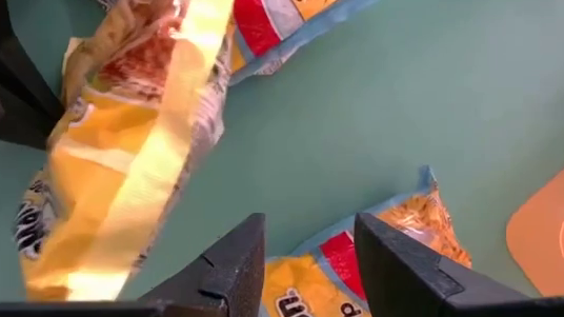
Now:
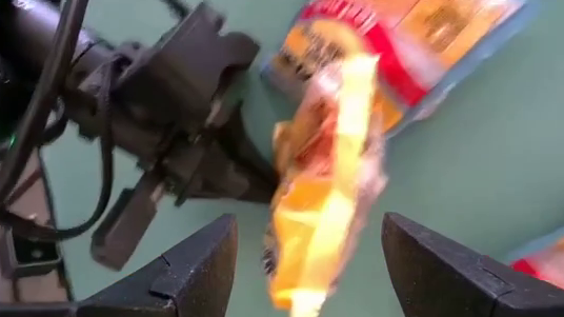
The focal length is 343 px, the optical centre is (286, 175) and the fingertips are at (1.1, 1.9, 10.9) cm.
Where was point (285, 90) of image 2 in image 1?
out of view
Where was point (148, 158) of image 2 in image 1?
out of view
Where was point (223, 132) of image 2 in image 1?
out of view
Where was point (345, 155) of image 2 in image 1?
[186, 74]
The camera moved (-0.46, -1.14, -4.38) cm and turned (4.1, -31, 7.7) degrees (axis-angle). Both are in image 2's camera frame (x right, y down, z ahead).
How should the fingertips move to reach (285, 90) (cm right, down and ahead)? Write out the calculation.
Match in image 1: out of view, so can't triangulate
Depth ≈ 27.1 cm
Right of the camera = (x − centre x) × depth ÷ focal length = (285 − 286) × 27.1 ÷ 343 = -0.1 cm
Down from the camera = (y − centre y) × depth ÷ focal length = (90 − 175) × 27.1 ÷ 343 = -6.7 cm
From the fingertips = (right, down, depth) − fingertips = (-0.1, -6.7, 27.1) − (1.1, 1.9, 10.9) = (-1.2, -8.6, 16.2) cm
Between the fingers? no
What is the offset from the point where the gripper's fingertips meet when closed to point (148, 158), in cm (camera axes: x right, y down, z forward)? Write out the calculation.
Match in image 1: out of view, so can't triangulate
Depth ≈ 21.2 cm
Right of the camera = (x − centre x) × depth ÷ focal length = (148 − 286) × 21.2 ÷ 343 = -8.5 cm
Down from the camera = (y − centre y) × depth ÷ focal length = (158 − 175) × 21.2 ÷ 343 = -1.1 cm
From the fingertips = (right, down, depth) − fingertips = (-8.5, -1.1, 21.2) − (1.1, 1.9, 10.9) = (-9.6, -3.0, 10.3) cm
Between the fingers? no
